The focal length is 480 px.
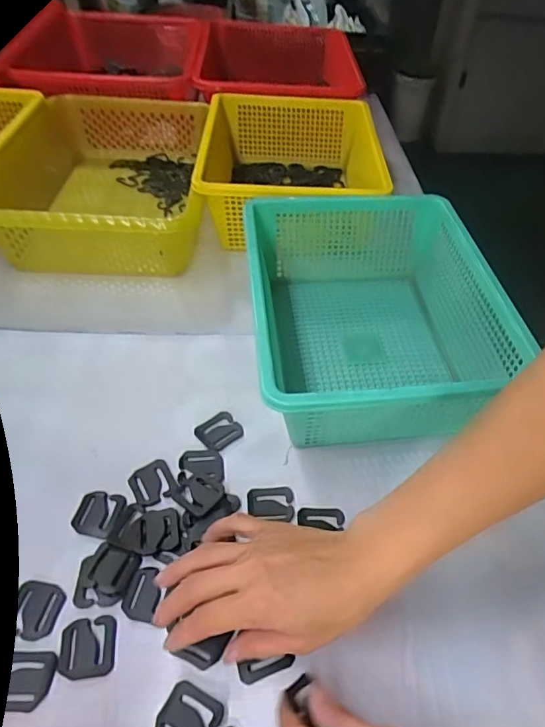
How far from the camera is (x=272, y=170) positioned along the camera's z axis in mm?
795

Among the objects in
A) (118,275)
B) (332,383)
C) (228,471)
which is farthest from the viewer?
(118,275)

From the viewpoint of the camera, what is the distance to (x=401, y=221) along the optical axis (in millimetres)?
574

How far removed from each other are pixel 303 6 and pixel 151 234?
846 millimetres

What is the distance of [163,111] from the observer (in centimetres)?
76.7

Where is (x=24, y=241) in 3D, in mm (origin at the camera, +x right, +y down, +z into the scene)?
(-269, -132, 568)

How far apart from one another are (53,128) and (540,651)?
86.7 cm

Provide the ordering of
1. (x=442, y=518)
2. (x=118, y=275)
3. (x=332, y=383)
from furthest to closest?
1. (x=118, y=275)
2. (x=332, y=383)
3. (x=442, y=518)

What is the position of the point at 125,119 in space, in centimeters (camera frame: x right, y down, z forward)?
(-21.4, -36.2, 77.3)

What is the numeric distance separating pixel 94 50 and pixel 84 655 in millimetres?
1116

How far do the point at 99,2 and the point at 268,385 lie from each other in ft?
3.299

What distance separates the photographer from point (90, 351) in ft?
1.731

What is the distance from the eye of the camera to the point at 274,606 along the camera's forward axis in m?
0.268

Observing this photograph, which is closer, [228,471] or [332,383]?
[228,471]

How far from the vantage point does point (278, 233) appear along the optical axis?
576mm

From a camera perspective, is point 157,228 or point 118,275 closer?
point 157,228

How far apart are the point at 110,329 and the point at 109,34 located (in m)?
0.748

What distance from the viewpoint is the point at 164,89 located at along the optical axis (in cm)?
75.8

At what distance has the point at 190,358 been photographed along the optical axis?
1.718ft

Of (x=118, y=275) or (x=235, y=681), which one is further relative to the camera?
(x=118, y=275)

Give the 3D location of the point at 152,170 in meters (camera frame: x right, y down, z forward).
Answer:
(-0.177, -0.289, 0.773)

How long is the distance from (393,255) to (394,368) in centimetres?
16.7

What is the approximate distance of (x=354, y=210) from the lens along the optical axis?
564 mm
